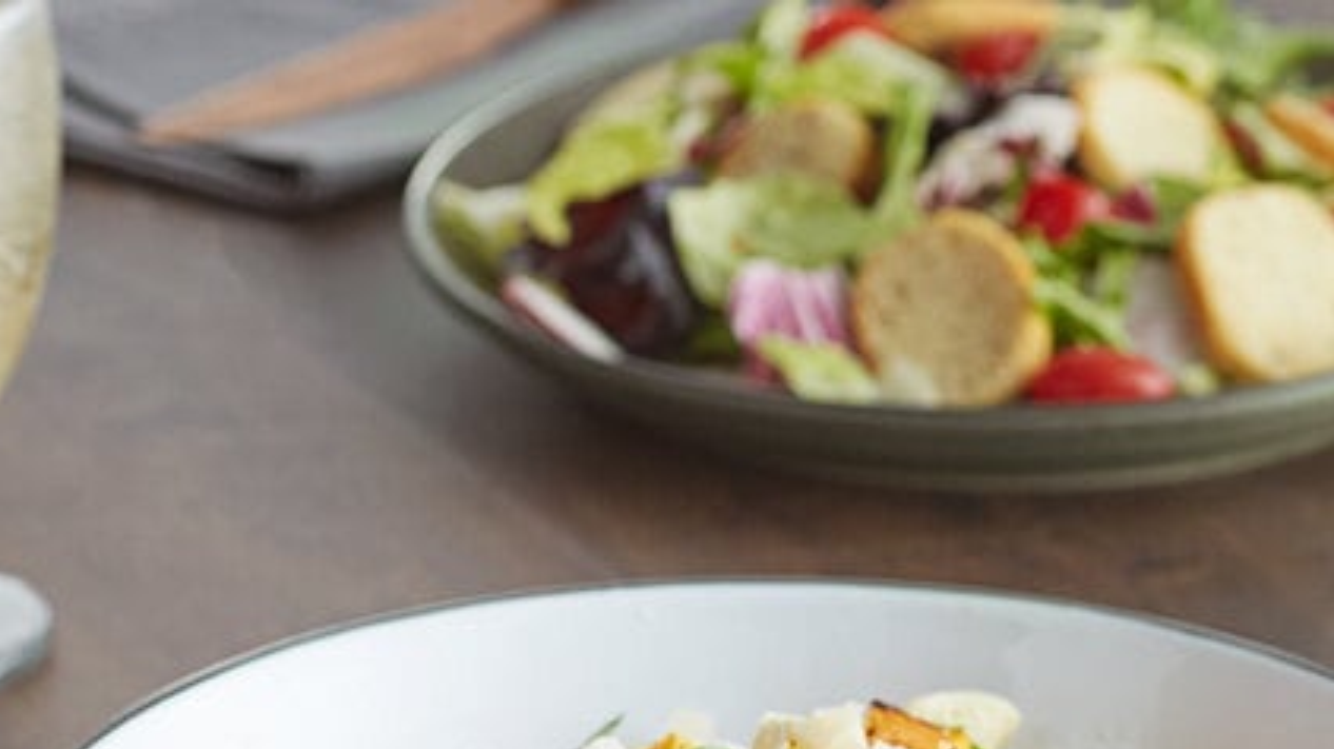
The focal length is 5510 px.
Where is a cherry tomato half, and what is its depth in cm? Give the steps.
Position in the image: (1101, 377)
Endpoints: (1032, 380), (1174, 377)
Size in pixels = √((1174 − 1032)² + (380 − 377)²) = 142 px
Actual size ≈ 3.0 cm
Depth = focal length × actual size ÷ size in pixels = 5510 × 3.0 ÷ 142 = 116.4 cm
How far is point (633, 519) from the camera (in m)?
1.153
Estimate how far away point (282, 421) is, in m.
1.227
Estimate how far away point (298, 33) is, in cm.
148.6
